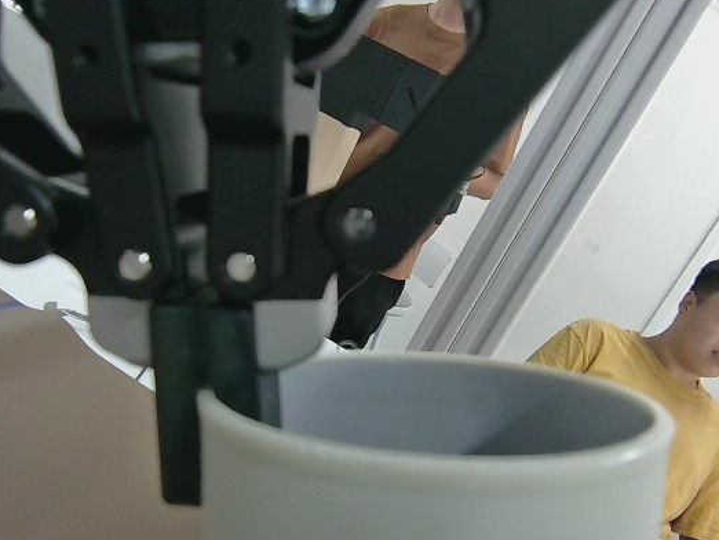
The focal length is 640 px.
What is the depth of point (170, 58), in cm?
9.6
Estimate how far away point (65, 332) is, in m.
0.64
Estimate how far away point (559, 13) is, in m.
0.08
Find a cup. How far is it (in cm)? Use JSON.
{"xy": [430, 491], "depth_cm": 8.5}
